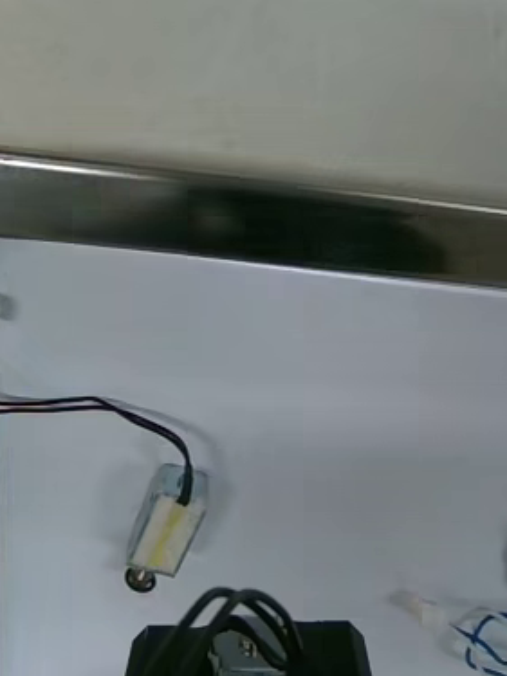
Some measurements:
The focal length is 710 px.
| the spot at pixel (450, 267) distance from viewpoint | 4.1 inches. |
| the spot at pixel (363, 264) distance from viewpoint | 4.1 inches. |
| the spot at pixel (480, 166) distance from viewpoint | 5.0 inches. |
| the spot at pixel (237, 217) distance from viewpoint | 3.9 inches. |
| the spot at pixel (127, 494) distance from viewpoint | 6.0 inches. |
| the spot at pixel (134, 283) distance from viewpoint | 5.1 inches. |
